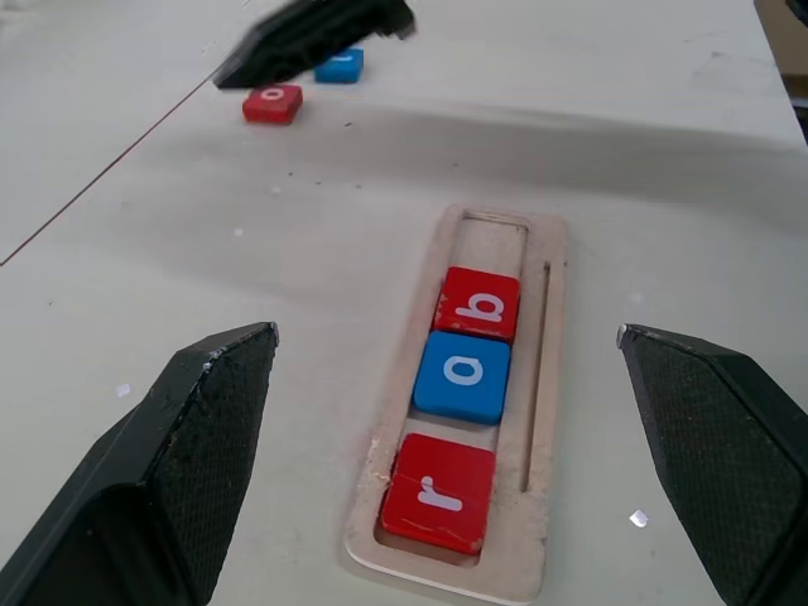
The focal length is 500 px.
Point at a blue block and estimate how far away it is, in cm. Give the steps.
Pixel: (461, 381)
Endpoints: (419, 368), (505, 385)
Apparent size = √((505 - 419)² + (385 - 368)²) = 88 px
Actual size ≈ 3.1 cm
Distance = focal length · actual size / apparent size = 500 · 3.1 / 88 = 17.6 cm
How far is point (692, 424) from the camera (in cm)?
7.8
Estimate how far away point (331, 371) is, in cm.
18.3
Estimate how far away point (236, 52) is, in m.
0.235
